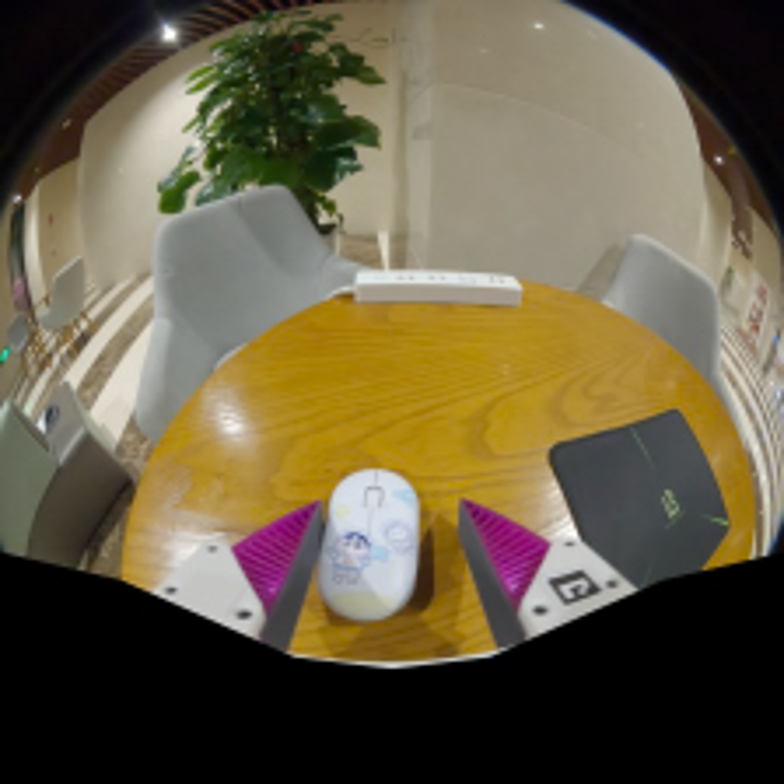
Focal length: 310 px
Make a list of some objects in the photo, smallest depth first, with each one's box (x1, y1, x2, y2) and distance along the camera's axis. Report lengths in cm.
- white power strip: [354, 270, 522, 304]; 39.0 cm
- gray chair: [136, 186, 364, 441]; 76.4 cm

